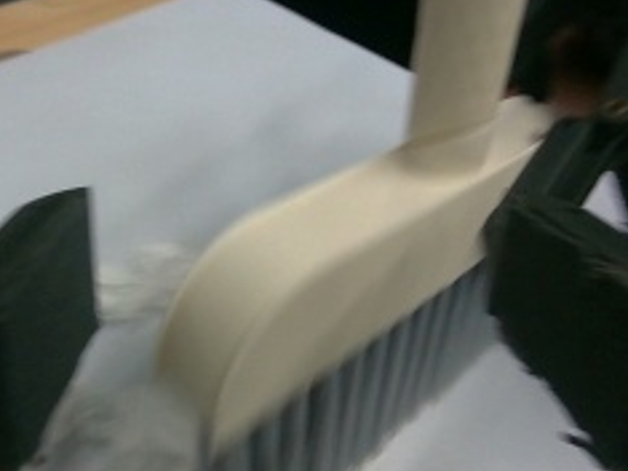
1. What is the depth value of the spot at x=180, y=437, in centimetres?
24.2
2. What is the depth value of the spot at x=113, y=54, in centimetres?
43.3
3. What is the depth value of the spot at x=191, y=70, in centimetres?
44.7
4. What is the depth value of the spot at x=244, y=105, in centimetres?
43.4
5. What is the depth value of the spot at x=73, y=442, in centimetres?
22.8
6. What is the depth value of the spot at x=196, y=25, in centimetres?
50.4
